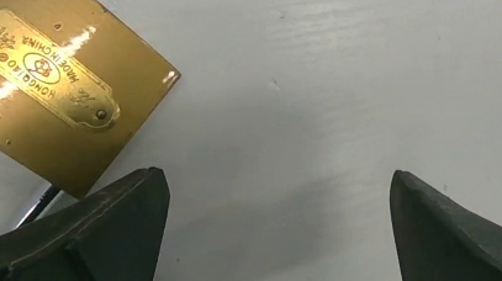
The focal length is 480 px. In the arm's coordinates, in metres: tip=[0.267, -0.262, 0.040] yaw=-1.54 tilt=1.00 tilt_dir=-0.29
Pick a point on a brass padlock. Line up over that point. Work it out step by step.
Brass padlock: pixel (30, 58)
Where the gripper would land: (241, 170)
Error right in the picture ≈ -0.070 m
Error up in the picture ≈ 0.034 m
Picture right, in the arm's axes = (cos(yaw), sin(yaw)) = (cos(-1.54), sin(-1.54)) = (0.031, -1.000)
Picture up, in the arm's axes = (-sin(yaw), cos(yaw)) = (1.000, 0.031)
Move = error right × picture right + error up × picture up = -0.070 × (0.031, -1.000) + 0.034 × (1.000, 0.031) = (0.032, 0.071) m
New position = tip + move = (0.267, -0.262) + (0.032, 0.071) = (0.299, -0.191) m
Distance to move = √(0.032² + 0.071²) = 0.078 m
Lined up before moving (within 0.02 m)? 0.078 ≥ 0.02, so no
